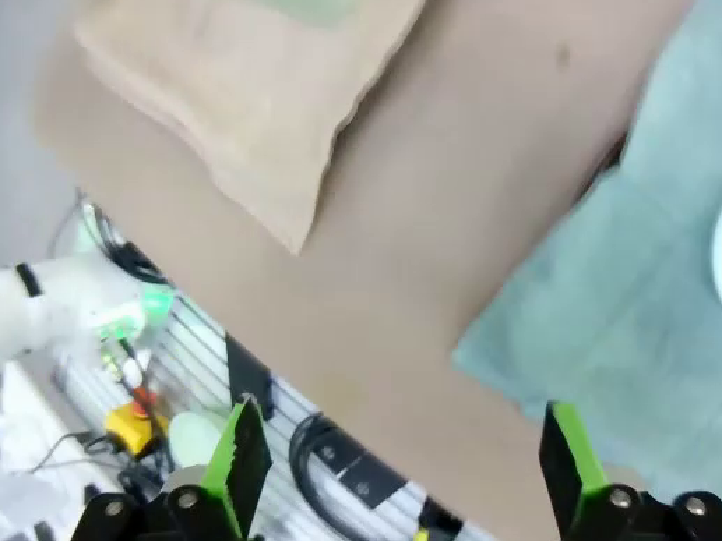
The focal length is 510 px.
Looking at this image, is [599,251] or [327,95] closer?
[599,251]

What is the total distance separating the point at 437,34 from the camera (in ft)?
1.120

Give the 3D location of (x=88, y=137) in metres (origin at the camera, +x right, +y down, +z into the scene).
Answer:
(-0.318, -0.153, 0.517)

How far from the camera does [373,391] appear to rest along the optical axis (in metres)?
0.413

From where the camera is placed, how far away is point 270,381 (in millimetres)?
639

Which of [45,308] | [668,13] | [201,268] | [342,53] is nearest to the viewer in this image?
[668,13]

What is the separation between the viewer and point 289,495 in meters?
0.665

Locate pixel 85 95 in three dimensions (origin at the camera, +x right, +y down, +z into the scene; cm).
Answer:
(-32.6, -20.4, 51.3)

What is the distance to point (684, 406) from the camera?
301mm

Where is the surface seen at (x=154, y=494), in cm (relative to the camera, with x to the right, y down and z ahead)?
(-33.6, 35.6, 71.3)

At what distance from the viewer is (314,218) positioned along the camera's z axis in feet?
1.340

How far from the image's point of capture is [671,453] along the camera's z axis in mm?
304

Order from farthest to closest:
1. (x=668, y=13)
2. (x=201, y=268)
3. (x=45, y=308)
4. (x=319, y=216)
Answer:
1. (x=45, y=308)
2. (x=201, y=268)
3. (x=319, y=216)
4. (x=668, y=13)

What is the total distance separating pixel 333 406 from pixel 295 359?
0.174 feet

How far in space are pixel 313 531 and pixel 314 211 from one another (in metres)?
0.499

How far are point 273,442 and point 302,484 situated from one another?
0.227ft

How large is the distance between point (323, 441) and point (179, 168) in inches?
14.34

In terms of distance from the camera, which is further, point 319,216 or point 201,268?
point 201,268

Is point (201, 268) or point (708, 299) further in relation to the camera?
point (201, 268)

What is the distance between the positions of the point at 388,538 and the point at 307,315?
37.5 cm

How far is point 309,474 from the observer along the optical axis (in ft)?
2.090

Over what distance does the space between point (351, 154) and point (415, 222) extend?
0.242 ft

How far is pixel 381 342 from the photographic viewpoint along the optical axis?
15.81 inches
